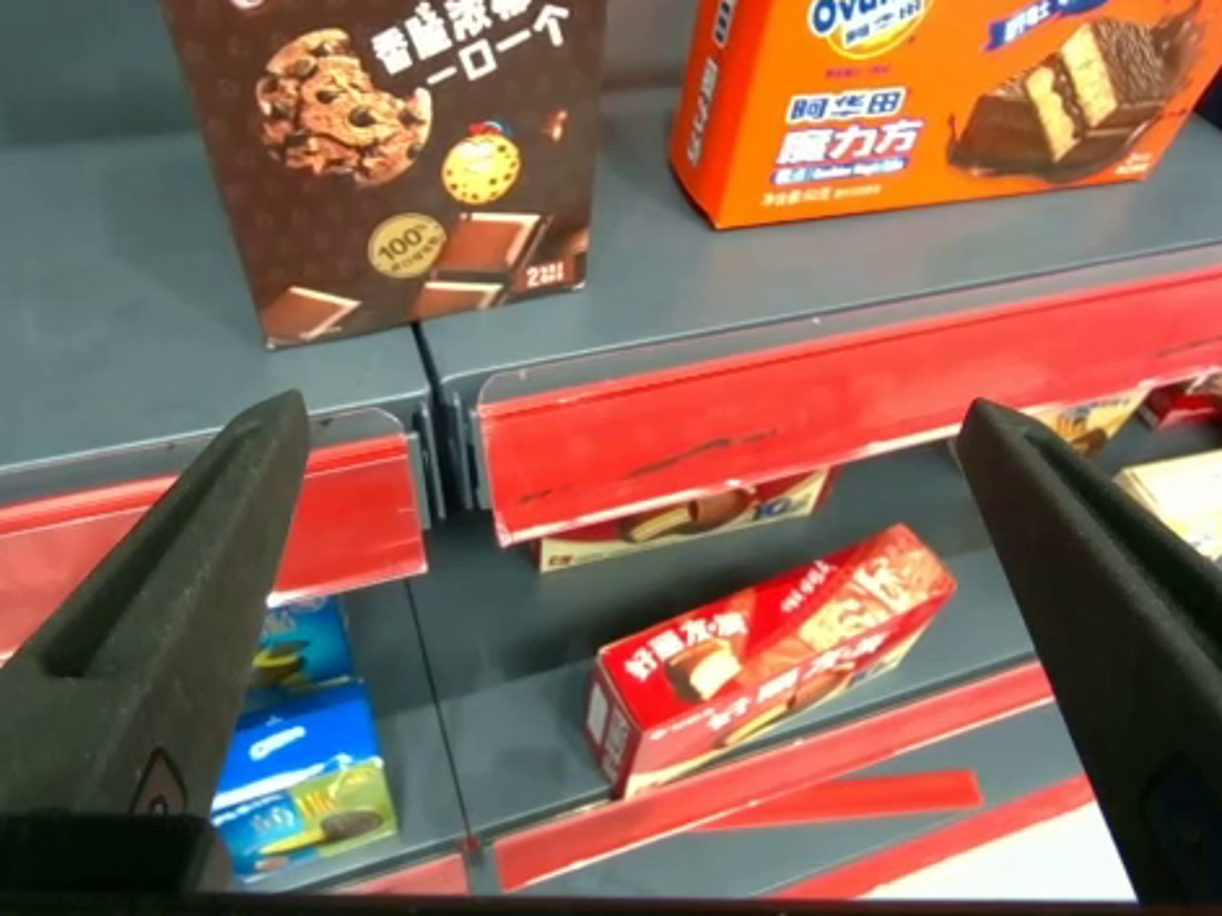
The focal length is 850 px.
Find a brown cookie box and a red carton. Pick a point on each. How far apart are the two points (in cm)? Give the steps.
Brown cookie box: pixel (395, 97), depth ≈ 18.1 cm
Red carton: pixel (701, 681), depth ≈ 47.7 cm
Gap across the image ≈ 23.3 cm
Depth gap = 47.7 − 18.1 = 29.6 cm
Total distance = √(gap across the image² + depth gap²) = √(23.3² + 29.6²) = 37.7 cm
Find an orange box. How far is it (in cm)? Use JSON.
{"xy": [886, 94], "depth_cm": 23.9}
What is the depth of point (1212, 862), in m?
0.07
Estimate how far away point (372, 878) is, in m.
0.50
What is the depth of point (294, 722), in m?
0.43
